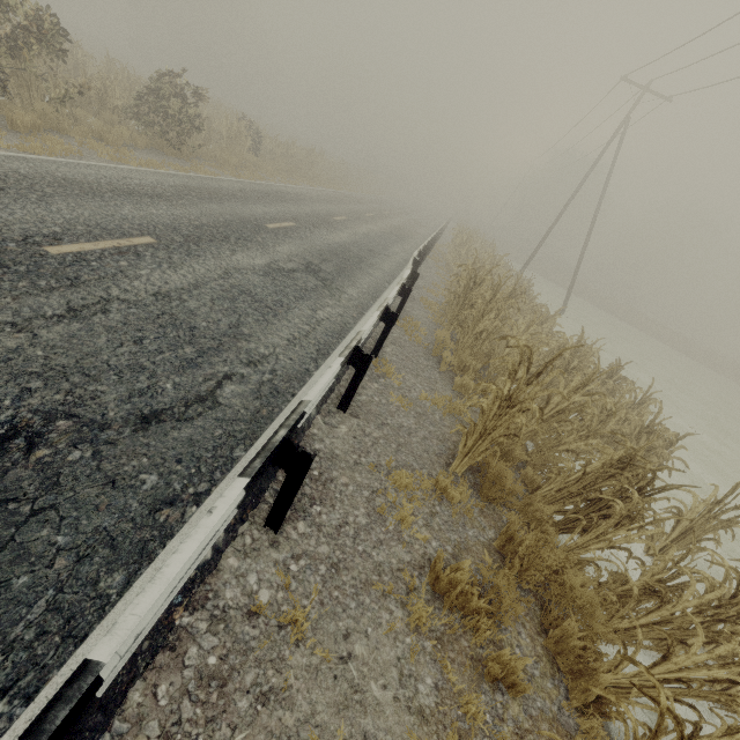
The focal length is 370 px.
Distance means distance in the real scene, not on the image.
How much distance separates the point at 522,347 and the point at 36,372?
5.03 meters

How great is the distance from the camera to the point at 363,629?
9.09ft

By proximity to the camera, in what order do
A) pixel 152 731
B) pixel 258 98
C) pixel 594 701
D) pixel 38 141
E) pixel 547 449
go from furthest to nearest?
1. pixel 258 98
2. pixel 38 141
3. pixel 547 449
4. pixel 594 701
5. pixel 152 731

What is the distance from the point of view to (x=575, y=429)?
6.08 m

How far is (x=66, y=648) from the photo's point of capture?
6.28ft

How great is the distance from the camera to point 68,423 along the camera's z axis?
9.41 ft

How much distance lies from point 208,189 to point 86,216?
5.62 meters

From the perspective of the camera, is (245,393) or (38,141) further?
(38,141)

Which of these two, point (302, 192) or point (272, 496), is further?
point (302, 192)

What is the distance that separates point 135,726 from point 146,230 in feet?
21.8

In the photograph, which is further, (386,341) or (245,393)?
(386,341)

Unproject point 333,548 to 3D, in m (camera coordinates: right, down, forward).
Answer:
(-0.32, 1.55, 3.21)

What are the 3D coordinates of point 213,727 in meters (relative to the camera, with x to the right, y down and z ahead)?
(-0.86, 1.96, 2.02)

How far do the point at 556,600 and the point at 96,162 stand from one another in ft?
40.8

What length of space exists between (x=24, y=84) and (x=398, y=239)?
44.2ft

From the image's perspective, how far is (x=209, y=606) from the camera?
2.45 m

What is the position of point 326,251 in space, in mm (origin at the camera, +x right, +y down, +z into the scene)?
(-1211, -3311, 10336)

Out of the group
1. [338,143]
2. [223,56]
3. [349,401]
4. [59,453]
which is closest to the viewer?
[59,453]

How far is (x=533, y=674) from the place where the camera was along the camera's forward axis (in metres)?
3.05

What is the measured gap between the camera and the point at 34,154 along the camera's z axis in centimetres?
777

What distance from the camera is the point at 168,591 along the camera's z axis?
169 centimetres

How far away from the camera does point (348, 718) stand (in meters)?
2.30
